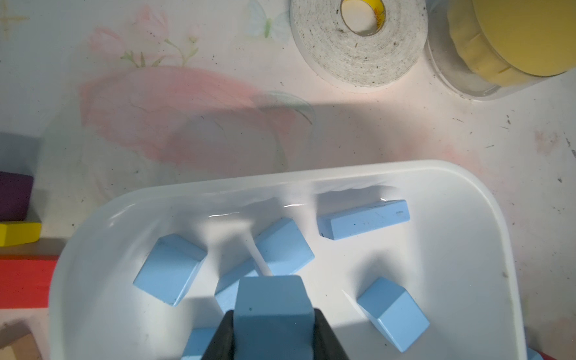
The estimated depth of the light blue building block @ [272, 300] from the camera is 8 cm.
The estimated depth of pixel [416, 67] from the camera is 21 cm.
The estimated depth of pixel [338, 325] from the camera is 17 cm.
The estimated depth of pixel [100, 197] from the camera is 15 cm.
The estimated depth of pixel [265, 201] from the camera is 17 cm.
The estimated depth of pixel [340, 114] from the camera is 19 cm.
